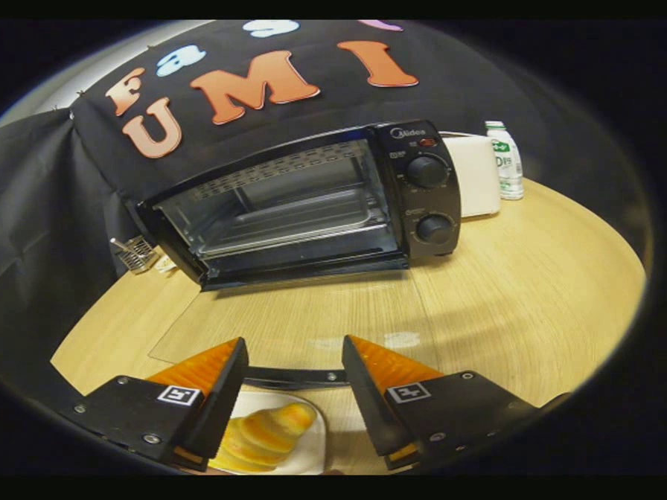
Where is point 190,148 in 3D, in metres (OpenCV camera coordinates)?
(-0.508, -0.445, 0.715)

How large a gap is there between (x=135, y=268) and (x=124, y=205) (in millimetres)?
613

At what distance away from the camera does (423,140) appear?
18.9cm

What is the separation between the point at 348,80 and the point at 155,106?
27.70 inches

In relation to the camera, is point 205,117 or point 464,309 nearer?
point 464,309

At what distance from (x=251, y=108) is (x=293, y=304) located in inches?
28.57

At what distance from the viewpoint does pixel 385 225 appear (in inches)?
10.74

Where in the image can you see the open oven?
(304, 202)

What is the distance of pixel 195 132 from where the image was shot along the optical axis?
0.670 metres

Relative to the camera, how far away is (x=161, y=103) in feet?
1.847

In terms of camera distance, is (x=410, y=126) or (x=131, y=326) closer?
(x=410, y=126)

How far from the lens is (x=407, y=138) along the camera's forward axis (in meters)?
0.189

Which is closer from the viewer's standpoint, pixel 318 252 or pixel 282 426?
pixel 282 426

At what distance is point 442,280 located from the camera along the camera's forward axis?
265 millimetres

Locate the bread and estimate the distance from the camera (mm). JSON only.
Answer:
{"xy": [259, 438], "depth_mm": 118}

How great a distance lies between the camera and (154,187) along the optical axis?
0.814 meters

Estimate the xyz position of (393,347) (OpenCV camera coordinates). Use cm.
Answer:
(5.8, 10.0, 20.1)

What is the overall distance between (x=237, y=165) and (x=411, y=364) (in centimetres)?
23.9

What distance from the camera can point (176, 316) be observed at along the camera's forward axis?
31.5 cm
